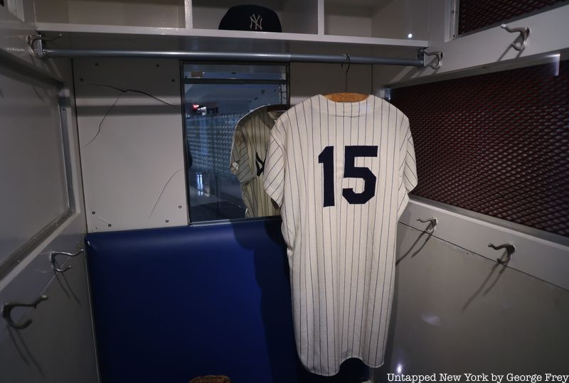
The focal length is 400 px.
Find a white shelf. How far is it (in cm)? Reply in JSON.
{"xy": [204, 37], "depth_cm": 109.1}
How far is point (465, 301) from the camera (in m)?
1.145
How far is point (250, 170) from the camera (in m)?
1.468
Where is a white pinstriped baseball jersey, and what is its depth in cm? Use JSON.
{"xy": [341, 222], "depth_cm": 117.7}
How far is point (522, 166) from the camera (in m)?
1.002
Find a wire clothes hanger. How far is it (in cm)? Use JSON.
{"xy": [346, 93], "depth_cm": 113.9}
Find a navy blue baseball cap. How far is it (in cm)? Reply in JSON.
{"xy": [250, 19], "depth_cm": 118.8}
